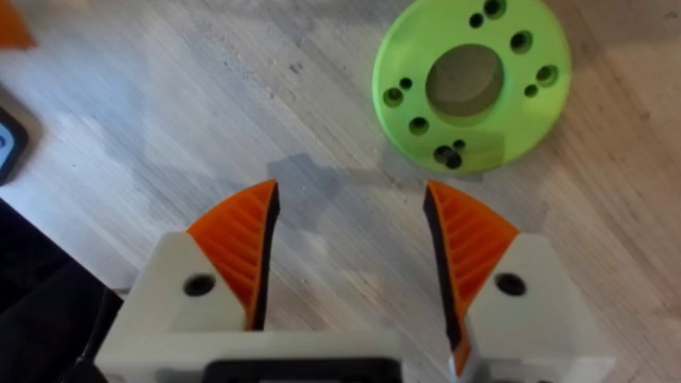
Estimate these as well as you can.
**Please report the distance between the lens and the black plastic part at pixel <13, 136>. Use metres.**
0.260

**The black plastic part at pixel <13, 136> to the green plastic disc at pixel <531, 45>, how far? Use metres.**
0.319

